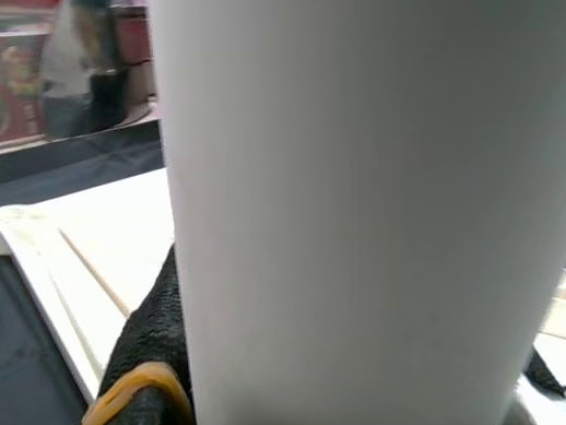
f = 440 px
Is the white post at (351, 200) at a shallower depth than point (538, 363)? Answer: yes
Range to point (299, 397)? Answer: ~6.4 cm
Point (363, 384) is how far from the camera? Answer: ~6.2 cm
